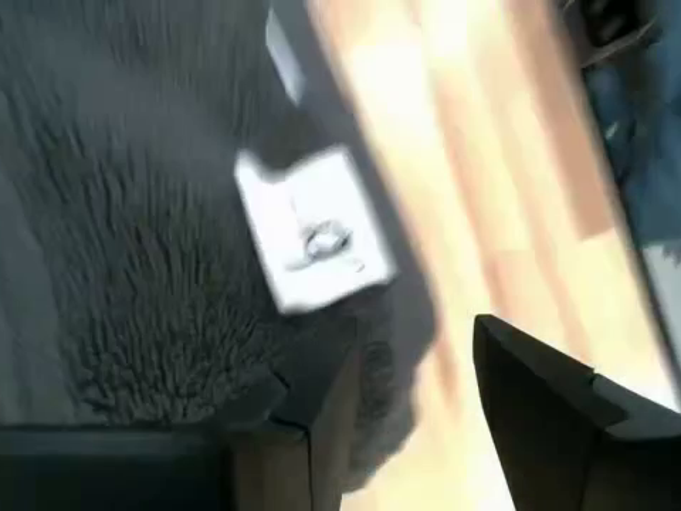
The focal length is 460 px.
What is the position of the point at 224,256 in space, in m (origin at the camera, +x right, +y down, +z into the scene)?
(-0.038, 0.000, 0.155)

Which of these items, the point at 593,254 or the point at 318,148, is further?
the point at 593,254

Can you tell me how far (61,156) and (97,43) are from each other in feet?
0.13

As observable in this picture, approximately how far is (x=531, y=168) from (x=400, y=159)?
9.6cm

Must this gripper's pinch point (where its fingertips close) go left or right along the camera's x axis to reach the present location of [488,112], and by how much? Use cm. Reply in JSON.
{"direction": "right", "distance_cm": 6.1}

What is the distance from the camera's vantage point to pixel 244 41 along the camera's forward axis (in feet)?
0.58

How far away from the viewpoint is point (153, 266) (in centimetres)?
14.4

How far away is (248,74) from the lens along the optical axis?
0.571 ft

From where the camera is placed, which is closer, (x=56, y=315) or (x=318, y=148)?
(x=56, y=315)

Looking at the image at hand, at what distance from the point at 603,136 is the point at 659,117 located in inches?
1.34

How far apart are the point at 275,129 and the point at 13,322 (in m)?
0.10

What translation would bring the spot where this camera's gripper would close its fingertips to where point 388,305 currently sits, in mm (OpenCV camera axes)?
(0, 0, 74)

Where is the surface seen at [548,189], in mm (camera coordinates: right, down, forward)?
(120, -38, 257)

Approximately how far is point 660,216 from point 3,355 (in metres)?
0.35

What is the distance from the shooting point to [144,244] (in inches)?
5.65

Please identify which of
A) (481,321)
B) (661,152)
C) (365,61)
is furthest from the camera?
(661,152)

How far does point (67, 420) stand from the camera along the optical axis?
12.5 cm

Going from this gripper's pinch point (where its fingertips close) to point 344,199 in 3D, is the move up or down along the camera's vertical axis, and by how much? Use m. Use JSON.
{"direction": "up", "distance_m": 0.042}

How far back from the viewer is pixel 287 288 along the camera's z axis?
0.16m

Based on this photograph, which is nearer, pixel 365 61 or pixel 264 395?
pixel 264 395

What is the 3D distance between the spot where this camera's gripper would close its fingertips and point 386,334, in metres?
0.07

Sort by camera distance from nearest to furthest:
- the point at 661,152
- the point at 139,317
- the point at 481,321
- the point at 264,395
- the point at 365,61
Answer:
the point at 264,395 < the point at 481,321 < the point at 139,317 < the point at 365,61 < the point at 661,152

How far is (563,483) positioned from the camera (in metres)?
0.06

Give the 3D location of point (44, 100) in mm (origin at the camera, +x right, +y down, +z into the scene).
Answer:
(-85, -45, 139)

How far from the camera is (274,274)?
0.531 ft

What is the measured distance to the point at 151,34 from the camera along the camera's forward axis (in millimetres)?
159

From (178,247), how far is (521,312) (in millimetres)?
162
